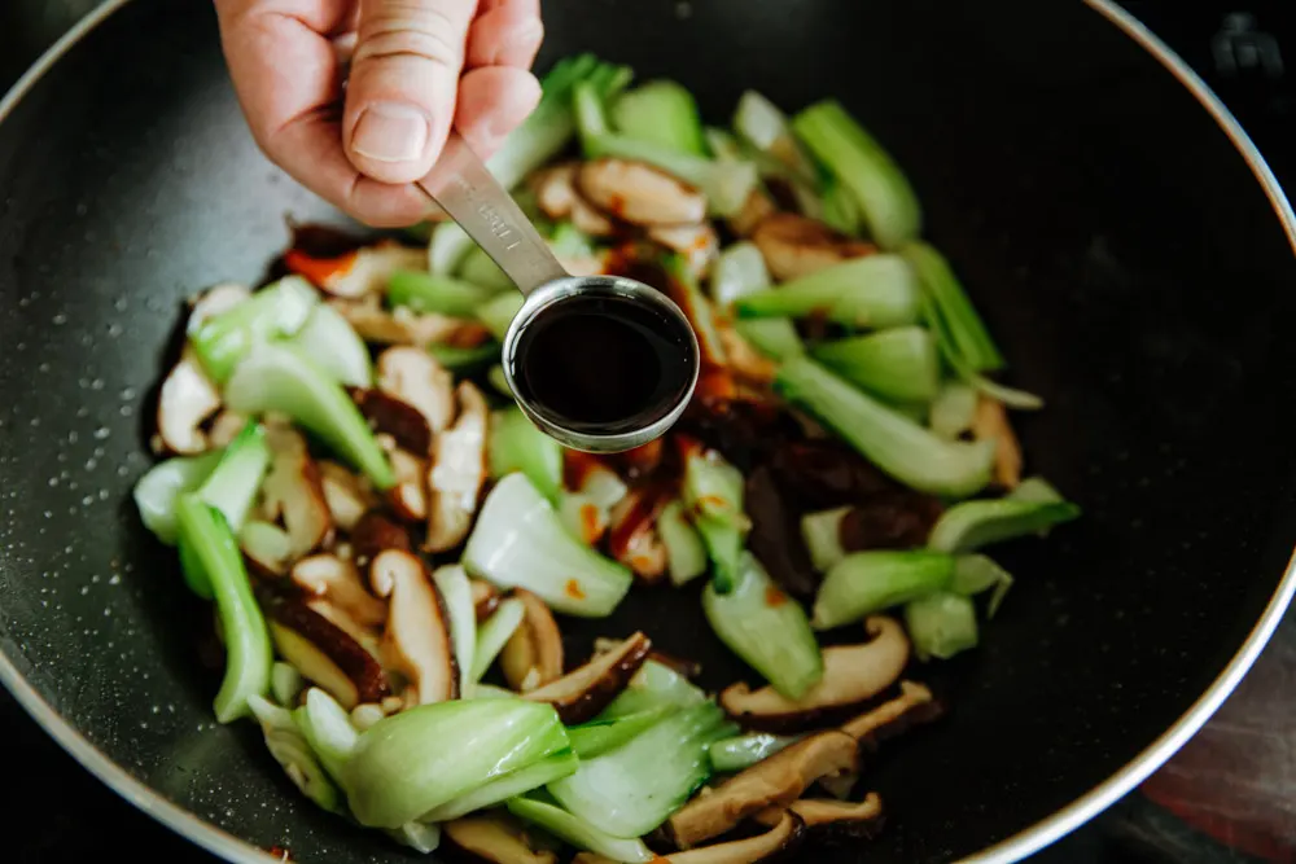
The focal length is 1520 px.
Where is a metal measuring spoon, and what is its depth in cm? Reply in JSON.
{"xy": [551, 293], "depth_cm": 31.7}
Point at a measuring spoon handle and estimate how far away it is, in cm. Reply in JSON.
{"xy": [490, 215], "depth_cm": 31.3}
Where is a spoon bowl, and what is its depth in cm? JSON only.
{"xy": [611, 372], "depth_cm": 31.9}
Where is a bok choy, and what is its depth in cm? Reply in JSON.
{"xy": [541, 553], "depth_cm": 33.6}
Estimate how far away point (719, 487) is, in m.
0.35
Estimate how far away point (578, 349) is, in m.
0.32
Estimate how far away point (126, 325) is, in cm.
34.9
